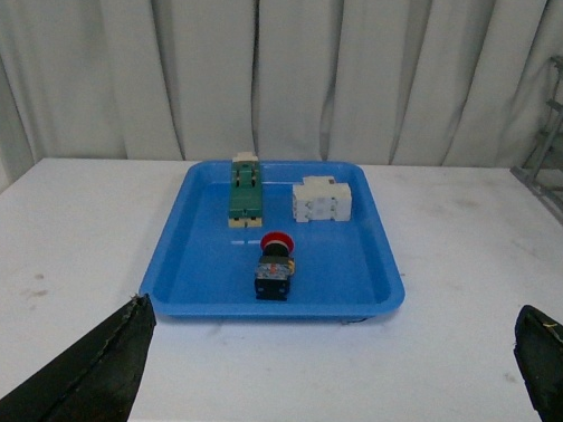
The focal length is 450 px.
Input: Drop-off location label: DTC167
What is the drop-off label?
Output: The drop-off label is DTC167.
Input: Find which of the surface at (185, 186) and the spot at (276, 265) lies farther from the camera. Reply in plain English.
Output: Of the surface at (185, 186) and the spot at (276, 265), the one farther from the camera is the surface at (185, 186).
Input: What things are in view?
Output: A blue tray holding a green object, a white blocky object and a black object with a red round part sits on a white table in front of a pale curtain, with dark gripper fingers at the edges.
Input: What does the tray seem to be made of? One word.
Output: Plastic
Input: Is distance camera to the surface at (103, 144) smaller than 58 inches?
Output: Yes
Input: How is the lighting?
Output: Bright and even
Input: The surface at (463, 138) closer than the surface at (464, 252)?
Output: No
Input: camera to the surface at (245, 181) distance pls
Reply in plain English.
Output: The depth of the surface at (245, 181) is 25.2 inches.
